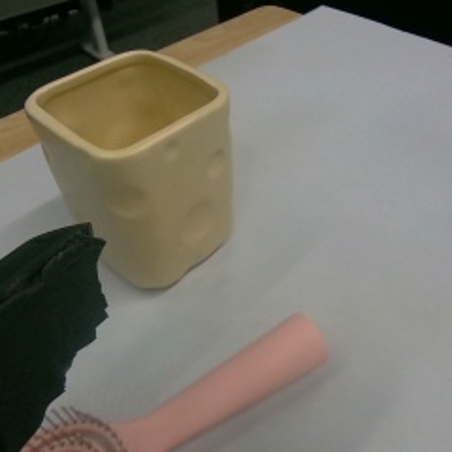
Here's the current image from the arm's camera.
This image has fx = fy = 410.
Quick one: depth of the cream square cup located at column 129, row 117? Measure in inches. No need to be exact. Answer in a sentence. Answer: Relative to the camera, the cream square cup located at column 129, row 117 sits at a depth of 10 inches.
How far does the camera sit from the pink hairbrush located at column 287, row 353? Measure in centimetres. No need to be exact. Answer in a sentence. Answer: Relative to the camera, the pink hairbrush located at column 287, row 353 sits at a depth of 21 centimetres.
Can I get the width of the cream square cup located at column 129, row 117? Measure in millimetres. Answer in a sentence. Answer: The true width of the cream square cup located at column 129, row 117 is 101 millimetres.
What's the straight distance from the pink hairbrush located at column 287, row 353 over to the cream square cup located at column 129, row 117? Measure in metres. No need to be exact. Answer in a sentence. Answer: Taking depth into account, the pink hairbrush located at column 287, row 353 and the cream square cup located at column 129, row 117 are 0.17 metres apart.
